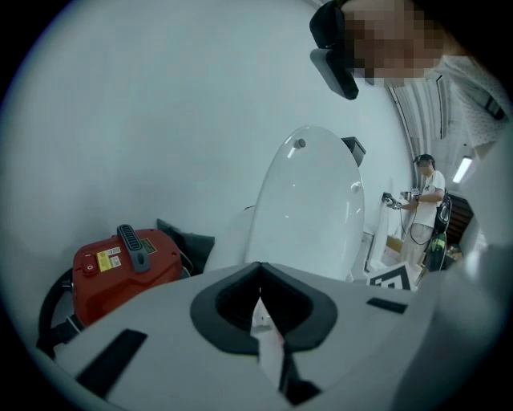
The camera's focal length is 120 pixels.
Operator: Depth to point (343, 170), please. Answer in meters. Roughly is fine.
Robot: about 0.27 m
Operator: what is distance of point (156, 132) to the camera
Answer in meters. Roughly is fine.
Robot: about 0.34 m
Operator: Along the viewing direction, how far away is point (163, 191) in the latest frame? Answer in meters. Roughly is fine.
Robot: about 0.40 m
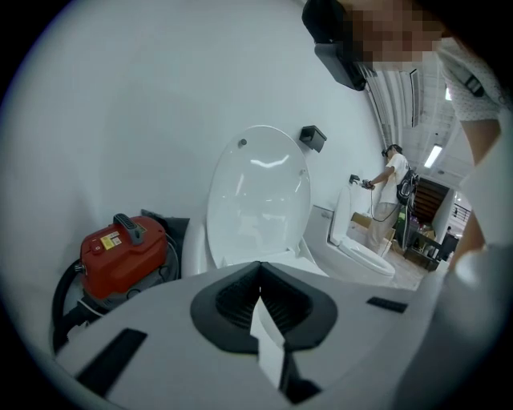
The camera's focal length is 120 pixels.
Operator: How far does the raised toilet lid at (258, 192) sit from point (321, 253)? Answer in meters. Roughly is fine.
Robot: about 0.74 m
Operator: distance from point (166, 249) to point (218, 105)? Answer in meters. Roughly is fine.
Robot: about 0.66 m
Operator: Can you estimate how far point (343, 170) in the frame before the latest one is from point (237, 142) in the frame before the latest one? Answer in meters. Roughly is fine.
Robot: about 0.39 m
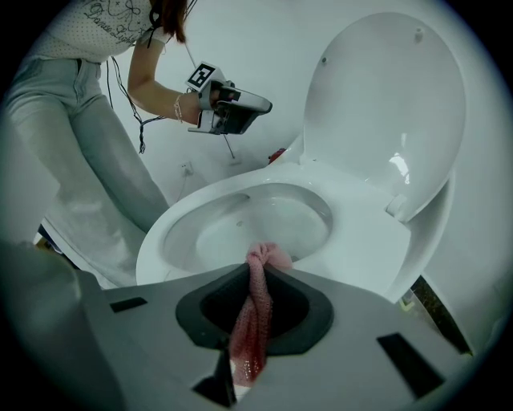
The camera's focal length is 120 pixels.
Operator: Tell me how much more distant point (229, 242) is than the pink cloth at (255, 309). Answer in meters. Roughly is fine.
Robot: about 0.24 m
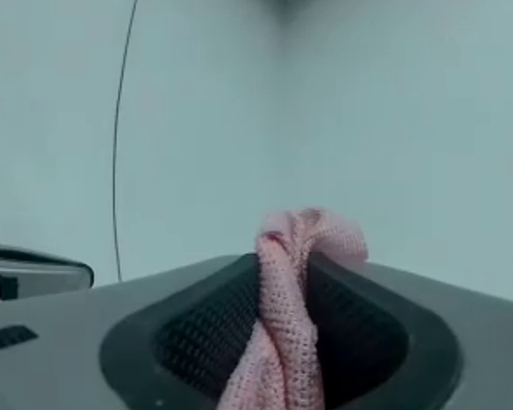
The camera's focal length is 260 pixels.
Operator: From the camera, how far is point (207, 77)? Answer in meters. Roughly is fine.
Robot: about 1.04 m
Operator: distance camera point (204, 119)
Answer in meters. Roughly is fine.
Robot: about 1.04 m
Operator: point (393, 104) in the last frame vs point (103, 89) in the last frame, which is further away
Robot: point (393, 104) in the last frame
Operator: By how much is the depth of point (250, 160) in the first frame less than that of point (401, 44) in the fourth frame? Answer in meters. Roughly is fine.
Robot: 0.38 m
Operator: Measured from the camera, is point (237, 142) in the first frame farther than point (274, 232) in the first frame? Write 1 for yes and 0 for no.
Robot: 1
